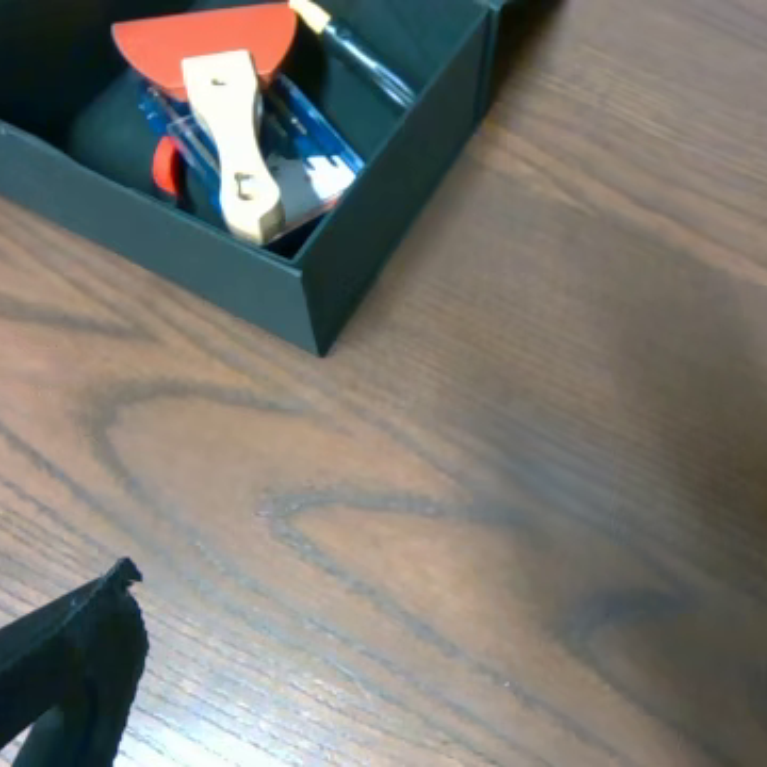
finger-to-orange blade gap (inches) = 14
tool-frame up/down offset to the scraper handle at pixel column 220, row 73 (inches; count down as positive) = -3
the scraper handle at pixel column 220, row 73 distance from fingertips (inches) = 13
